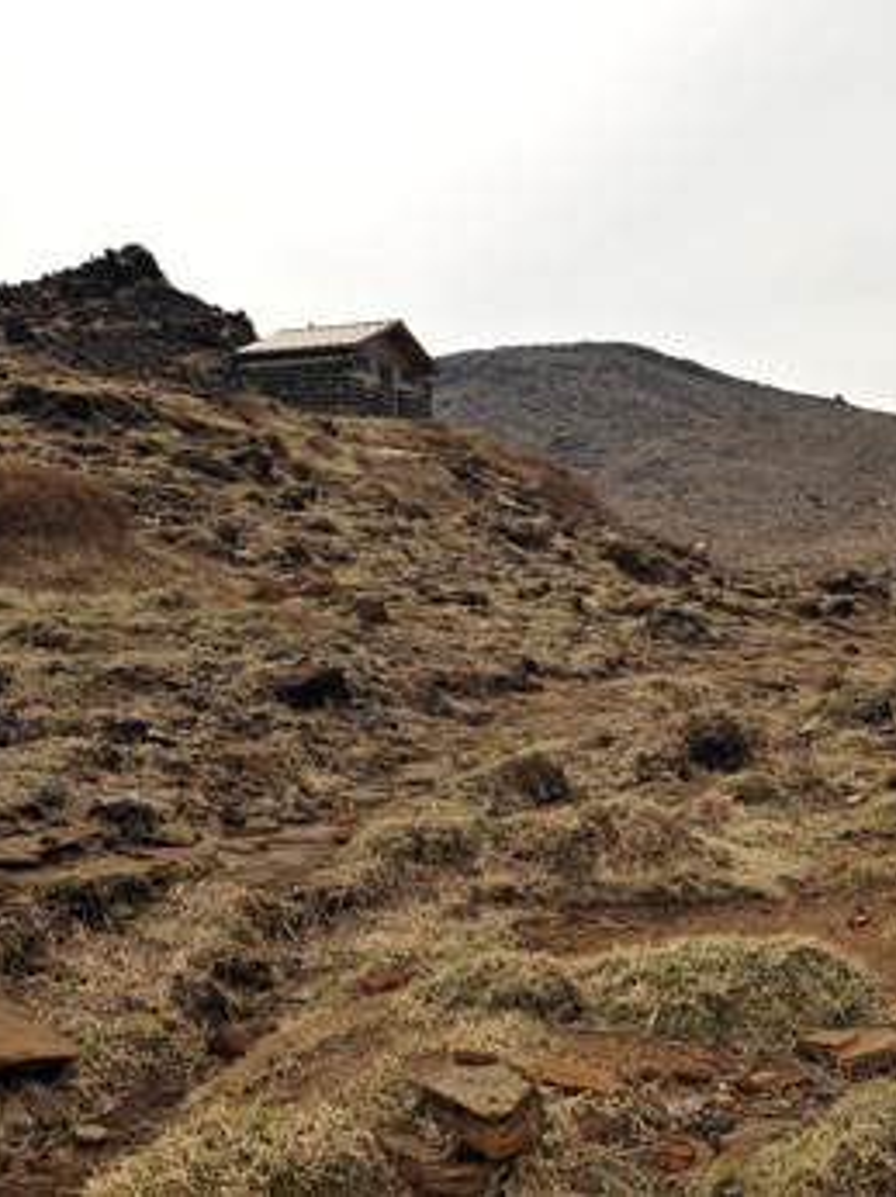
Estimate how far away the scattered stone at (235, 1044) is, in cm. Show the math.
Opposite edges: (207, 1043), (257, 1043)
Physical span ≈ 30.4 cm
Span in the image = 257 − 207 = 50 px
Focal length ≈ 990 px
Distance = focal length × physical span ÷ span in the image = 990 × 30.4 ÷ 50 = 601.9 cm
